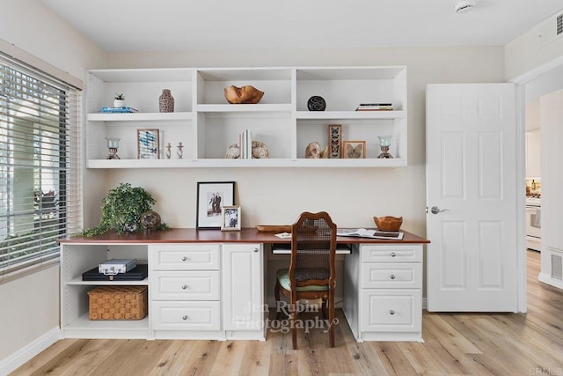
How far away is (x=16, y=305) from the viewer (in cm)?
223

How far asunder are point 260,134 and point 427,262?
1.99 m

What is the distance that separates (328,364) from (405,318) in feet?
2.38

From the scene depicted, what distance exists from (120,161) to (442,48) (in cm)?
318

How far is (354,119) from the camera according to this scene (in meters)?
3.14

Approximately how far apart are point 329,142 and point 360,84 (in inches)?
25.4

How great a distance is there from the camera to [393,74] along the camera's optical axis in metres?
3.11

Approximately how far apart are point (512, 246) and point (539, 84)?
76.1 inches

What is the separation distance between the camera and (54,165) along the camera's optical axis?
106 inches

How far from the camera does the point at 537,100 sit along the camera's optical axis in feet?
17.0

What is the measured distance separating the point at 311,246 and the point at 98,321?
188 cm

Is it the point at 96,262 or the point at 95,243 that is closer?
the point at 95,243

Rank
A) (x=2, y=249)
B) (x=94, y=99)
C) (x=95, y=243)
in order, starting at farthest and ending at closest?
(x=94, y=99)
(x=95, y=243)
(x=2, y=249)

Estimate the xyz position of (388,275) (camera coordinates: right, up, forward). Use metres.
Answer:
(0.81, -0.66, 2.57)

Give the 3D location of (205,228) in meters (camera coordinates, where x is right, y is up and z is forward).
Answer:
(-0.73, -0.39, 3.23)

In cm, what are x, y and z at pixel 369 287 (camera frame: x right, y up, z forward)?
(67, -76, 258)

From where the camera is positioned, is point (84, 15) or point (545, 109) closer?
point (84, 15)

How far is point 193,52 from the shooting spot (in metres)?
3.31

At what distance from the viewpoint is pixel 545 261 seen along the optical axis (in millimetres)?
4219

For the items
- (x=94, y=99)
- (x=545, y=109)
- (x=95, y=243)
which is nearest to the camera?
(x=95, y=243)

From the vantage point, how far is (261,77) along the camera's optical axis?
10.4ft

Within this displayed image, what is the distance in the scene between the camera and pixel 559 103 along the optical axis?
4027mm

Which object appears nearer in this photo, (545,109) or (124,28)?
(124,28)
